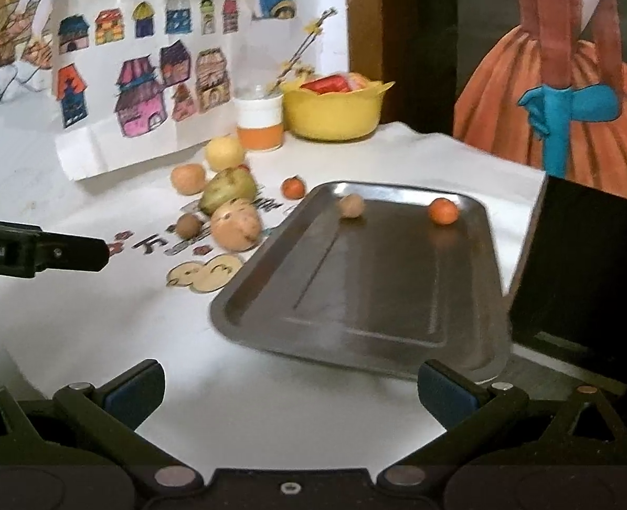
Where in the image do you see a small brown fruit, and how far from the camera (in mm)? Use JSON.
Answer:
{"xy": [351, 206], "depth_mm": 416}

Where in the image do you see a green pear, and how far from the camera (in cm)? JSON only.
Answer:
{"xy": [229, 185], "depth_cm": 41.0}

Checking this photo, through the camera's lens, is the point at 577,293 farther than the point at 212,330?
Yes

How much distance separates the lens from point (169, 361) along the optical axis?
0.251 m

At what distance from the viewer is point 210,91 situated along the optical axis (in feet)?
1.915

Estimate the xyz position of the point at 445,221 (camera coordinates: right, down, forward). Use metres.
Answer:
(0.141, -0.036, 0.402)

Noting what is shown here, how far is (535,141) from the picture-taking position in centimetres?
81.6

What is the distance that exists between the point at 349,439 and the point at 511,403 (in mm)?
144

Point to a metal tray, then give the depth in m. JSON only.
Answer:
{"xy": [371, 285], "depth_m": 0.322}

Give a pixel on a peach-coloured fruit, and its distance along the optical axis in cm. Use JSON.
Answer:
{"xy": [235, 226], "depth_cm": 35.1}

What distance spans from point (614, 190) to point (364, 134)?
2.130 ft

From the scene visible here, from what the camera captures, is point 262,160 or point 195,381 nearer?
point 195,381

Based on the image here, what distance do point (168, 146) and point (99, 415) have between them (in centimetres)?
54.1

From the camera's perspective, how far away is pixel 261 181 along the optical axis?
533 mm

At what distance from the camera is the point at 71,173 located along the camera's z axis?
42.4 centimetres

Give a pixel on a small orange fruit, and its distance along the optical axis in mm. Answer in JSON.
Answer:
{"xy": [443, 210], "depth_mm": 401}

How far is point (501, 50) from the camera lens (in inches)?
29.75

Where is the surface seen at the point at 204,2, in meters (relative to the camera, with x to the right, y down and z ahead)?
(-0.166, -0.404, 0.514)

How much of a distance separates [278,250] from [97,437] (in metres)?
0.304

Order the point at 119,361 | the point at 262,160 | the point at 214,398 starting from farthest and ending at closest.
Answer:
1. the point at 262,160
2. the point at 119,361
3. the point at 214,398

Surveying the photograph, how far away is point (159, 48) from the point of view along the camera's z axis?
47.0cm

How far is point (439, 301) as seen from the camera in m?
0.296
